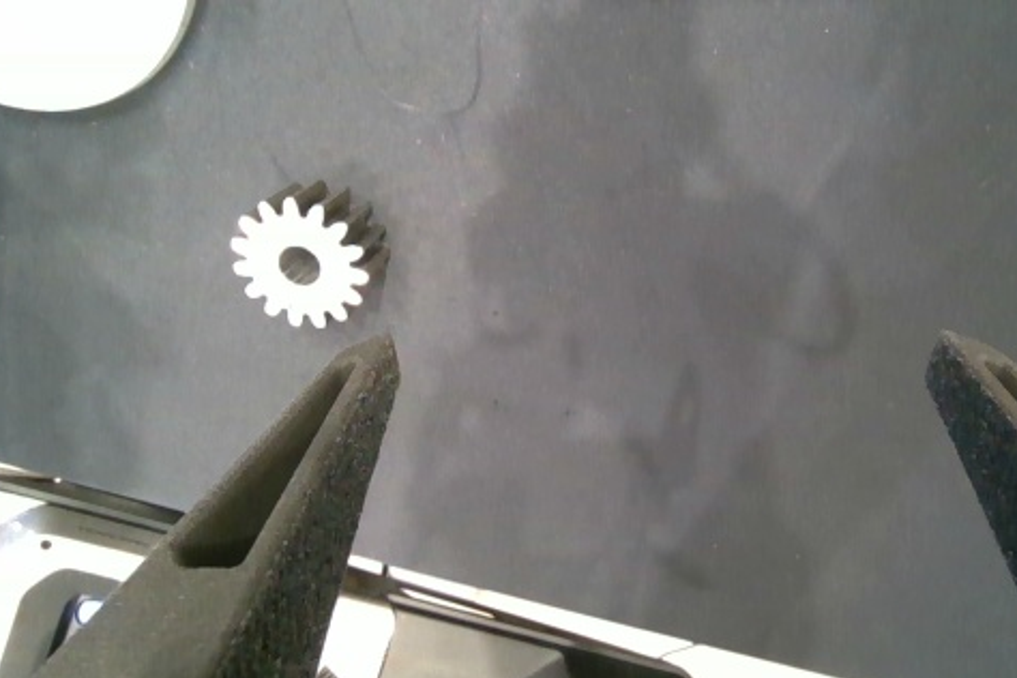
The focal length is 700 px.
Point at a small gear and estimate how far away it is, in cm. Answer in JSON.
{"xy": [312, 247], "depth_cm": 25.2}
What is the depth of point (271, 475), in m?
0.09
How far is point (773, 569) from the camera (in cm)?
36.2
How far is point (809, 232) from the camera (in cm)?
27.7
